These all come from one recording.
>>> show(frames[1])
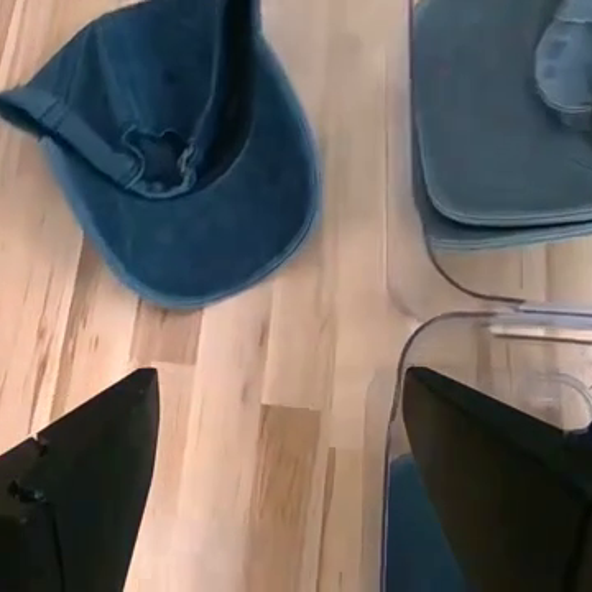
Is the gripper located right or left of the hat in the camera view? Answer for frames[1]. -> Right
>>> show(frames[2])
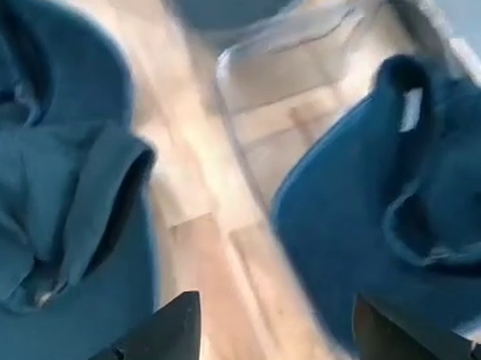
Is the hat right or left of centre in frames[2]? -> Right
